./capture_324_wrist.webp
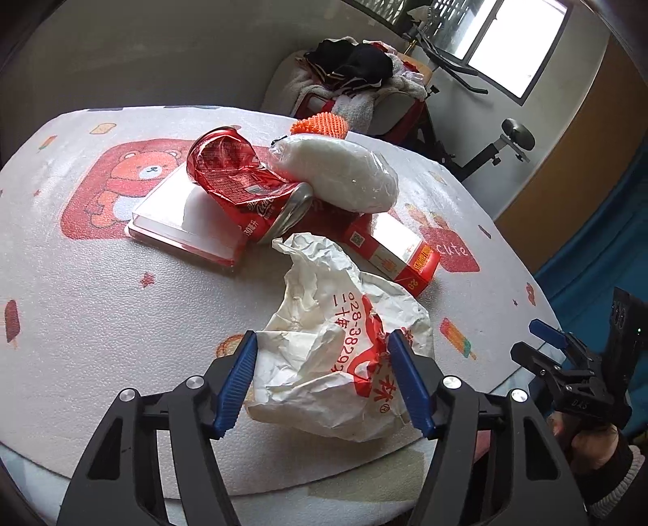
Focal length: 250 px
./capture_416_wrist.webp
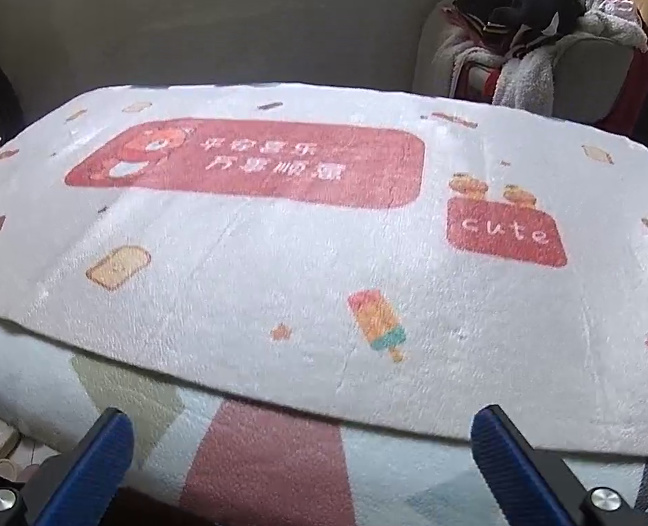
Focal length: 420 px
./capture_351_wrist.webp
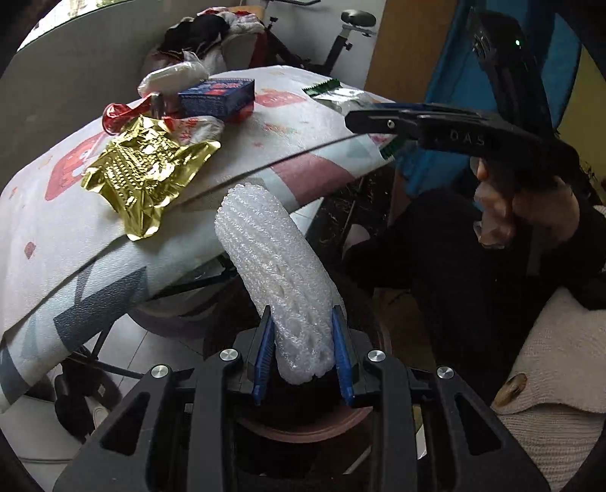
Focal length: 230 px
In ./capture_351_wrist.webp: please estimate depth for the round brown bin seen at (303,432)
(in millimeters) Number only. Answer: 227
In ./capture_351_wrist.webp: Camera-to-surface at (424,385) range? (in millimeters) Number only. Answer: 64
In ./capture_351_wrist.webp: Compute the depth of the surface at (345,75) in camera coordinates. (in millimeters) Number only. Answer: 1233
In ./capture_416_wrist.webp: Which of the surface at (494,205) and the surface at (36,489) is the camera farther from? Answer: surface at (494,205)
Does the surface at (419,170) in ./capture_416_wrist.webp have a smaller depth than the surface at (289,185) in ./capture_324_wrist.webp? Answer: no
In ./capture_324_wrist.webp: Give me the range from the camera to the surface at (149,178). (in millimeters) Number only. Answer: 196
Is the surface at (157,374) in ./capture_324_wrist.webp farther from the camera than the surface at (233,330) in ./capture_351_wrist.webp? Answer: no
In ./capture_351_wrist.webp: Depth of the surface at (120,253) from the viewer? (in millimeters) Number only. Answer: 160
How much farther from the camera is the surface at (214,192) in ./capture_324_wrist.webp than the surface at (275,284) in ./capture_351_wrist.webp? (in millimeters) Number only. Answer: 25
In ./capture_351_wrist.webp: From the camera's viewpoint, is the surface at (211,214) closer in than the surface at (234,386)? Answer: no
